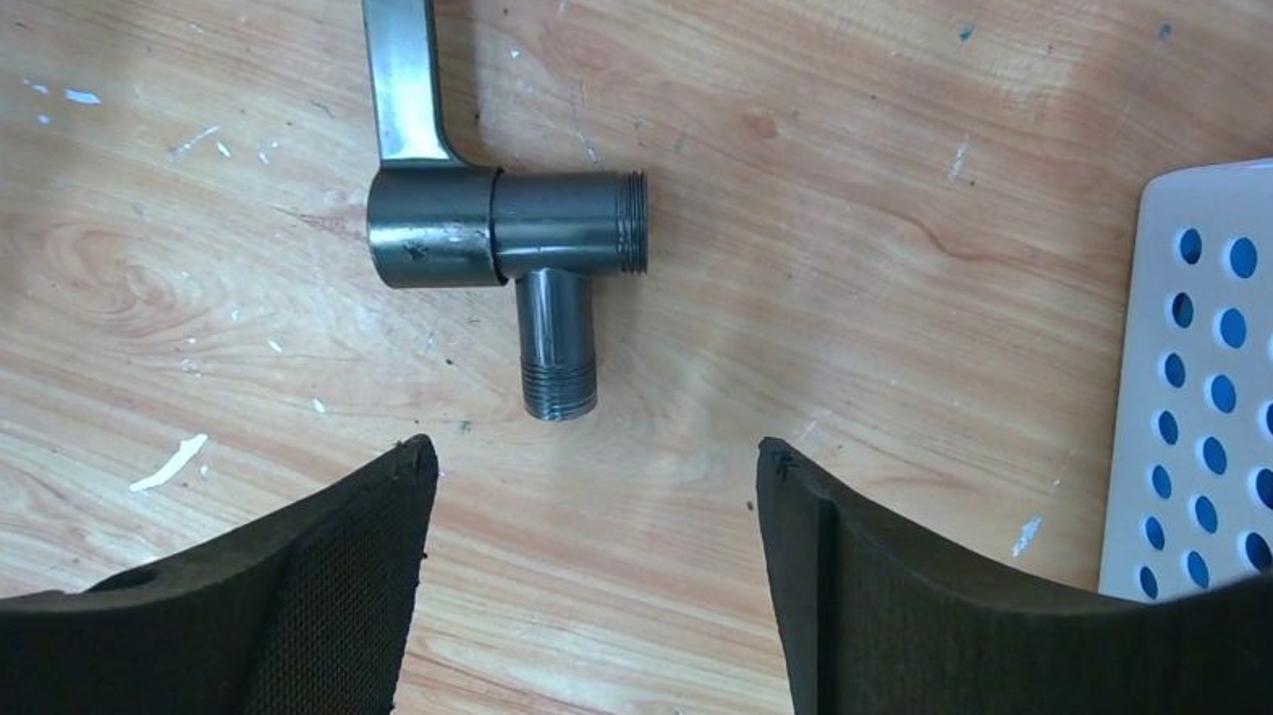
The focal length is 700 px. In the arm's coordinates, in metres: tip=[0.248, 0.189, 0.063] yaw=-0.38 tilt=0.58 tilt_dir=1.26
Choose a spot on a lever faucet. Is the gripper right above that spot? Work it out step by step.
Lever faucet: pixel (505, 224)
Spot straight below the gripper: (614, 383)
Gap right in the image ≈ -0.023 m
Gap up in the image ≈ 0.047 m
Image right, in the arm's axes = (cos(yaw), sin(yaw)) = (cos(-0.38), sin(-0.38)) = (0.929, -0.371)
Image up, in the arm's axes = (-sin(yaw), cos(yaw)) = (0.371, 0.929)
Move = gap right × image right + gap up × image up = -0.023 × (0.929, -0.371) + 0.047 × (0.371, 0.929) = (-0.004, 0.052) m
New position = tip + move = (0.248, 0.189) + (-0.004, 0.052) = (0.244, 0.241) m
Length of the move = √((-0.004)² + 0.052²) = 0.052 m
Lined up (within 0.02 m)? 0.052 ≥ 0.02, so no
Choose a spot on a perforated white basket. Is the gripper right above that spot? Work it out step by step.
Perforated white basket: pixel (1225, 353)
Spot straight below the gripper: (614, 383)
Gap right in the image ≈ 0.132 m
Gap up in the image ≈ 0.023 m
Image right, in the arm's axes = (cos(yaw), sin(yaw)) = (cos(-0.38), sin(-0.38)) = (0.929, -0.371)
Image up, in the arm's axes = (-sin(yaw), cos(yaw)) = (0.371, 0.929)
Move = gap right × image right + gap up × image up = 0.132 × (0.929, -0.371) + 0.023 × (0.371, 0.929) = (0.131, -0.028) m
New position = tip + move = (0.248, 0.189) + (0.131, -0.028) = (0.379, 0.161) m
Length of the move = √(0.131² + (-0.028)²) = 0.134 m
Lined up (within 0.02 m)? 0.134 ≥ 0.02, so no
